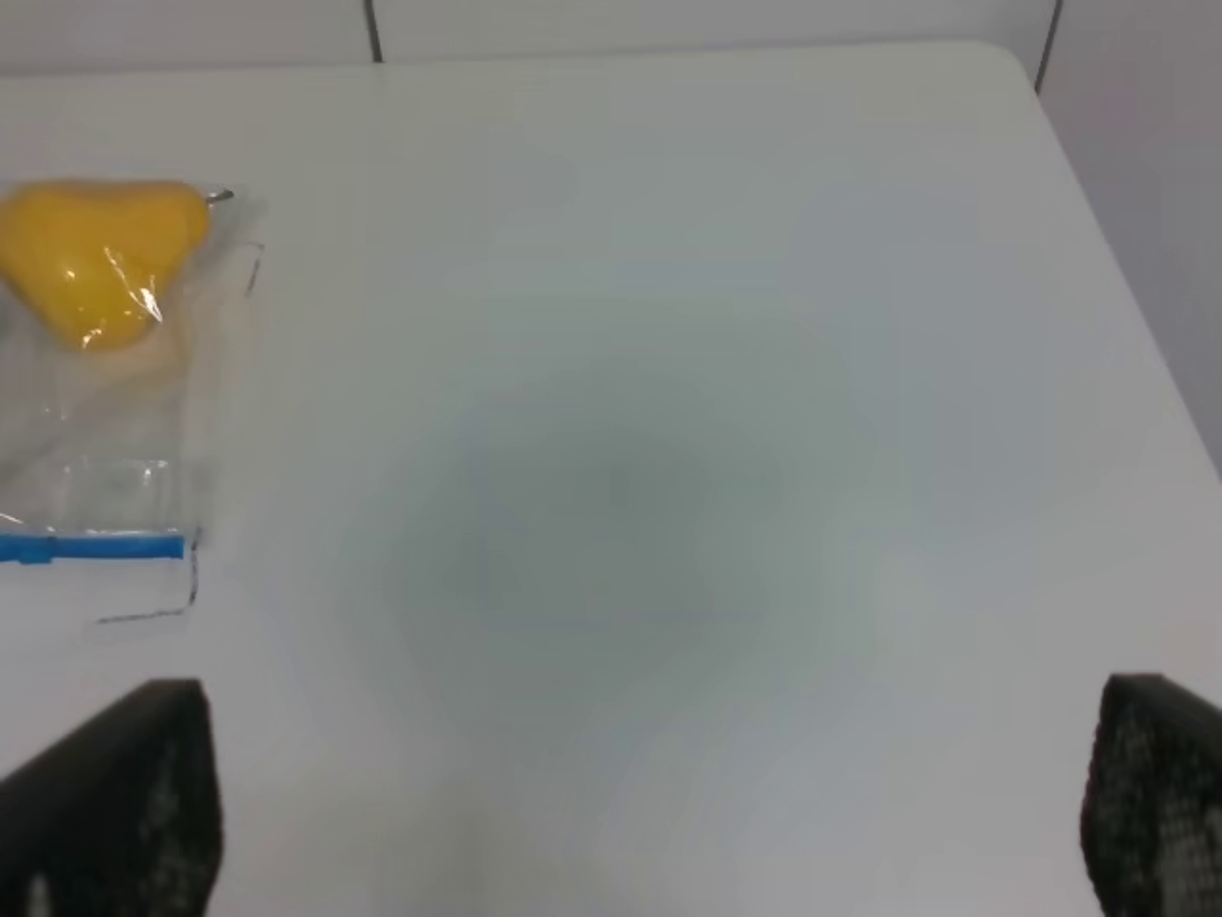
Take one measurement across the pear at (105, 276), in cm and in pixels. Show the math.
True span ≈ 7.9 cm
Opposite edges: (105, 182), (105, 350)
Span in pixels = 350 - 182 = 168 px
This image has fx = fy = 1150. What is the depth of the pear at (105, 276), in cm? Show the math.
Depth = focal length · true span / span in pixels = 1150 · 7.9 / 168 = 54.1 cm
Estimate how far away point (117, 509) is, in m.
0.495
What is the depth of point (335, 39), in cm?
72.1
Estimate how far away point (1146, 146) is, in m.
0.679
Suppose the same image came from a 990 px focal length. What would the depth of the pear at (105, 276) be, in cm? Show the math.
Depth = focal length · true span / span in pixels = 990 · 7.9 / 168 = 46.6 cm
